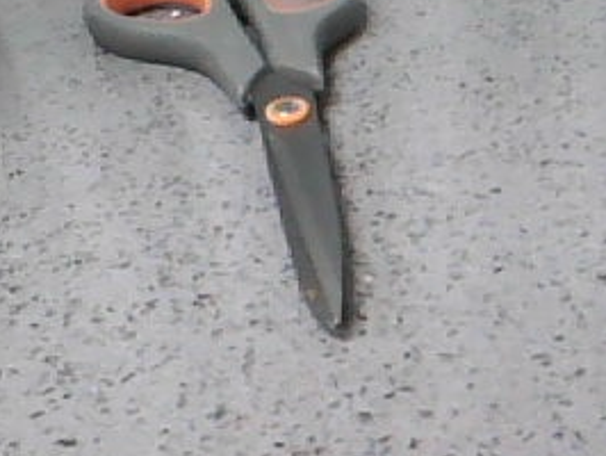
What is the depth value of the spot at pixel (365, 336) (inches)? 8.4
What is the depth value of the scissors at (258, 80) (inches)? 11.5
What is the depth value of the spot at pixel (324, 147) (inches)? 10.4
